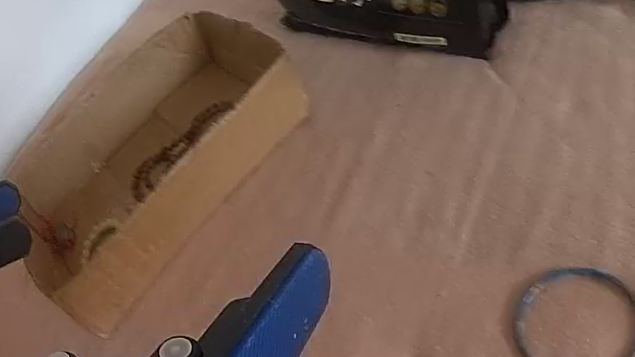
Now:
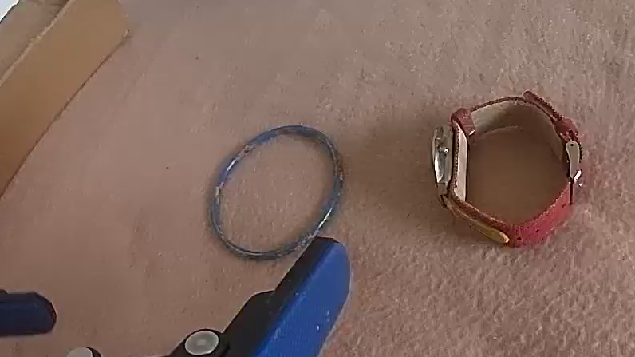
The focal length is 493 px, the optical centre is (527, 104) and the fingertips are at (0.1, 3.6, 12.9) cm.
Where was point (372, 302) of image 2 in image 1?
out of view
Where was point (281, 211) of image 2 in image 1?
[595, 345]
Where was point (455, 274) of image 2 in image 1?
out of view
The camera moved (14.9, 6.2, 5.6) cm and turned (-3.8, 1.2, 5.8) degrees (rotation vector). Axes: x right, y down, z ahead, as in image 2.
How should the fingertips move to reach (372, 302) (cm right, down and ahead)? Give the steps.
Same point in image 1: out of view, so can't triangulate
Estimated depth ≈ 16.5 cm
Right of the camera ≈ -5.7 cm
Down from the camera ≈ 7.3 cm
From the fingertips = (right, down, depth) − fingertips = (-5.7, 7.3, 16.5) − (0.1, 3.6, 12.9) = (-5.8, 3.7, 3.6) cm
Between the fingers? no
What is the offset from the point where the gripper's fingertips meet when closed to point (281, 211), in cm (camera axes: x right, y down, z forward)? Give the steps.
Same point in image 1: (595, 345)
Lens distortion: too large to triangulate
Estimated depth ≈ 19.2 cm
Right of the camera ≈ -10.7 cm
Down from the camera ≈ 4.6 cm
From the fingertips = (right, down, depth) − fingertips = (-10.7, 4.6, 19.2) − (0.1, 3.6, 12.9) = (-10.8, 1.0, 6.3) cm
Between the fingers? no
